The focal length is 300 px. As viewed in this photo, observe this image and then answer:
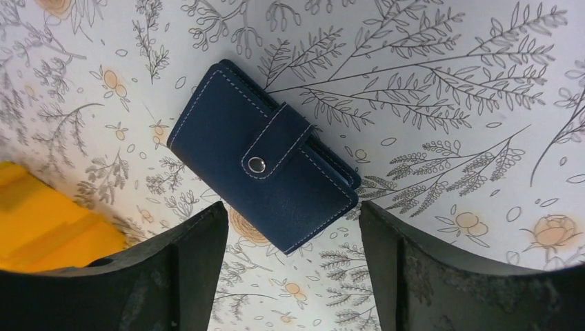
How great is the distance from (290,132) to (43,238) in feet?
0.758

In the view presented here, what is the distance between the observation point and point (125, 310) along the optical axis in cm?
6.0

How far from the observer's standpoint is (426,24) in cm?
12.7

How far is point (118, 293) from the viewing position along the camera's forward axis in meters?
0.057

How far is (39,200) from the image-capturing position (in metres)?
0.274

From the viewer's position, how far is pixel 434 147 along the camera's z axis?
15.0 cm

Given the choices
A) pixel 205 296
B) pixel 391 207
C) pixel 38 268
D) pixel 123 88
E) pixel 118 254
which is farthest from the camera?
pixel 38 268

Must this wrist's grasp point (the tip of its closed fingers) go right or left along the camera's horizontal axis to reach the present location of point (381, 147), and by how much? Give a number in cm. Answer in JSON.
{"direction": "right", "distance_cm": 4.7}

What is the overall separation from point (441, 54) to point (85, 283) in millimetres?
146

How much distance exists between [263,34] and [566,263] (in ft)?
0.647

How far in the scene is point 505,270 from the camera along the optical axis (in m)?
0.062

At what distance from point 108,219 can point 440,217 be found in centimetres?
28.5

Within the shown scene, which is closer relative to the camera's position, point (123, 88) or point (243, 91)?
point (243, 91)

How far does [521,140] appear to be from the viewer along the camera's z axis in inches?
5.31

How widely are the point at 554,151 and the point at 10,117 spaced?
0.393 metres

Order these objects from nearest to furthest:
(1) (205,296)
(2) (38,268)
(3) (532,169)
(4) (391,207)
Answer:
(1) (205,296) → (3) (532,169) → (4) (391,207) → (2) (38,268)

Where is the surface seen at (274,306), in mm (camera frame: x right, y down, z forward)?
(-18, 118, 256)

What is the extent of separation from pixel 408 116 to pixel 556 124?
61mm

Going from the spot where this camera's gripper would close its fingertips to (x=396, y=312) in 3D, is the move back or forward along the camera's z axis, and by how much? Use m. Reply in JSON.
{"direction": "back", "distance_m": 0.055}

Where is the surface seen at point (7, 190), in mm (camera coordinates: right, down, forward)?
(-263, 20, 270)

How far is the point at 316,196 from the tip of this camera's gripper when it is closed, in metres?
0.018

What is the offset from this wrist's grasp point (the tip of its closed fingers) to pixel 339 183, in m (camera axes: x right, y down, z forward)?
(0.024, -0.011, 0.006)

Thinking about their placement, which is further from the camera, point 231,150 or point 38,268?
point 38,268

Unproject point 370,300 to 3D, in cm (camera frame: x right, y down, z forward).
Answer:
(5.4, 9.5, 21.4)

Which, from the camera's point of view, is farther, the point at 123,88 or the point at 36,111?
the point at 36,111

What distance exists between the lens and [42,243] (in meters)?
0.237

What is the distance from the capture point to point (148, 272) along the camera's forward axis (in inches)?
2.73
